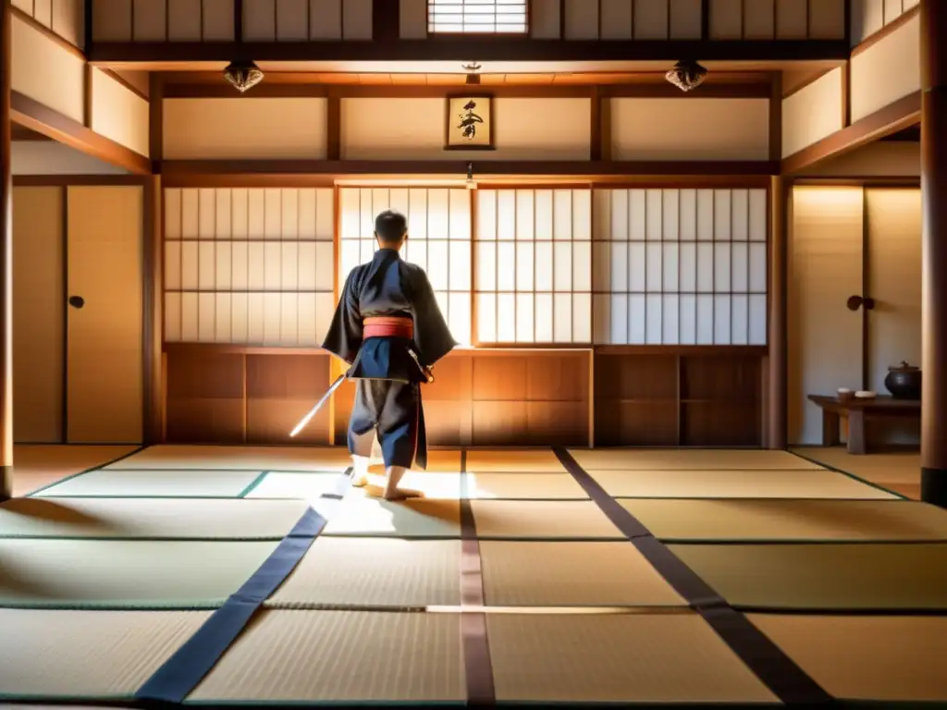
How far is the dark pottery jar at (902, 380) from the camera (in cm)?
575.0
